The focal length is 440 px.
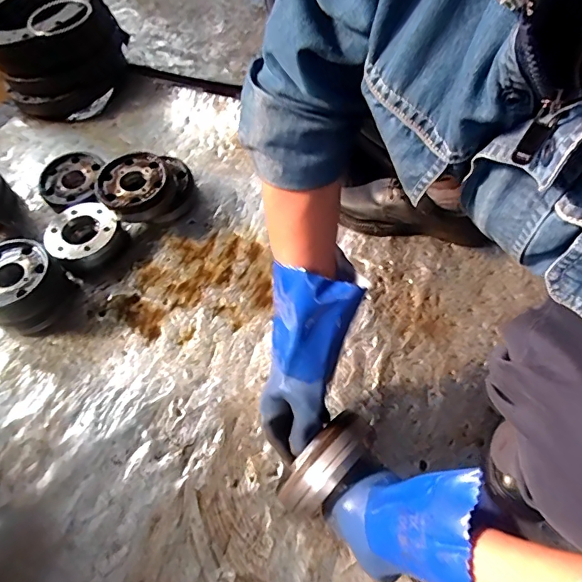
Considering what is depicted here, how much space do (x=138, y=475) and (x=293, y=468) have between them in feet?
0.751

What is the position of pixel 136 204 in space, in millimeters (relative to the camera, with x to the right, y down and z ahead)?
(-239, -134, 676)

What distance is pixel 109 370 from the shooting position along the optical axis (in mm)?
628

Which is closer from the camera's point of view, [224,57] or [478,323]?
[478,323]

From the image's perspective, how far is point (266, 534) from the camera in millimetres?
499

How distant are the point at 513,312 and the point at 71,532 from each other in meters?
0.640

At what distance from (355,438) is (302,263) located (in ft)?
0.605

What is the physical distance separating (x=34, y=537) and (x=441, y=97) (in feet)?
2.020

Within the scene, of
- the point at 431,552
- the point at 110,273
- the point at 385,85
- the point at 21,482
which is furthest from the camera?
the point at 110,273

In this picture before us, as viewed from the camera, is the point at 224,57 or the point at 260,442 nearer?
the point at 260,442

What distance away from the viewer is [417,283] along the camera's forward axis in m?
0.652

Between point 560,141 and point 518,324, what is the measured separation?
13.2 cm

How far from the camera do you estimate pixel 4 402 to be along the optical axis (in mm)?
594

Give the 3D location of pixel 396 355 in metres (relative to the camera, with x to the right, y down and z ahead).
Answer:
(0.146, 0.090, 0.606)

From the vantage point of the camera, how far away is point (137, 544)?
50.7cm

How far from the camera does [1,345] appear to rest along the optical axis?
64.3 centimetres

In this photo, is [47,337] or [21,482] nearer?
[21,482]

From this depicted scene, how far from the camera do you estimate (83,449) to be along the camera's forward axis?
560 millimetres

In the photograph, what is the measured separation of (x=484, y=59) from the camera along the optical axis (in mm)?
200

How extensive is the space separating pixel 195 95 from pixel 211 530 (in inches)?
28.64

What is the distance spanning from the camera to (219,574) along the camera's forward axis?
487mm

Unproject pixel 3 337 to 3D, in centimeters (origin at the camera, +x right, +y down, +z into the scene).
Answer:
(-42.5, 6.9, 64.6)

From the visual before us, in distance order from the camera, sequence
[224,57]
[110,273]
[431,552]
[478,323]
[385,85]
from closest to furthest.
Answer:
[385,85] < [431,552] < [478,323] < [110,273] < [224,57]
